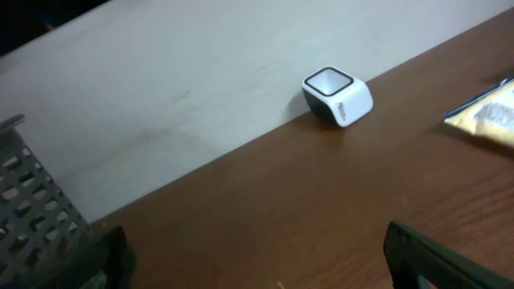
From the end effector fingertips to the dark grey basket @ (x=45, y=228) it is 0.362 meters.
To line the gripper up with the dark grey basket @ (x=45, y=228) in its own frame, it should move 0.270 meters left and 0.166 meters down.
